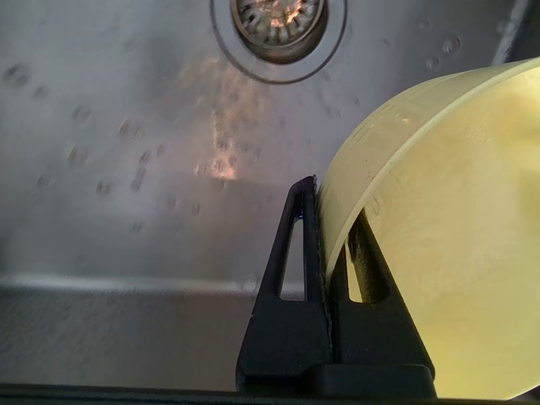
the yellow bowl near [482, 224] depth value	17.7 centimetres
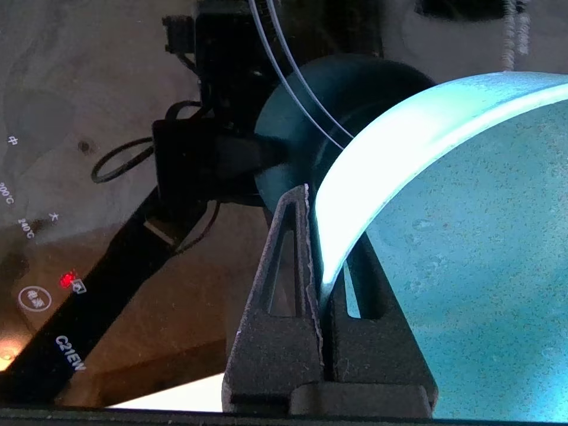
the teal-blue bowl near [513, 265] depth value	17.6 centimetres
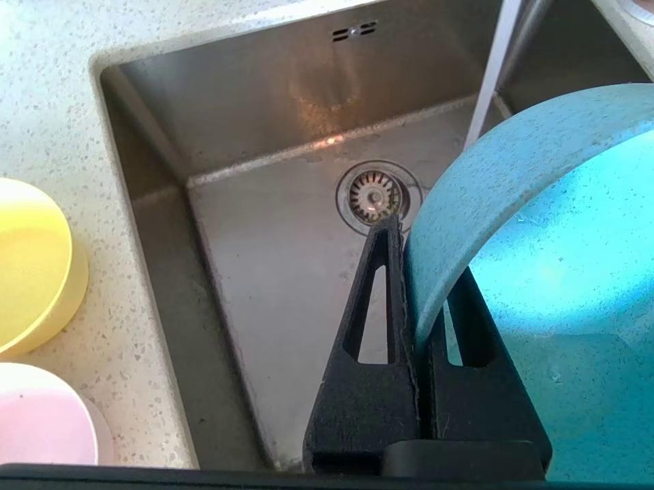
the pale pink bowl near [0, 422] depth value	28.2 centimetres
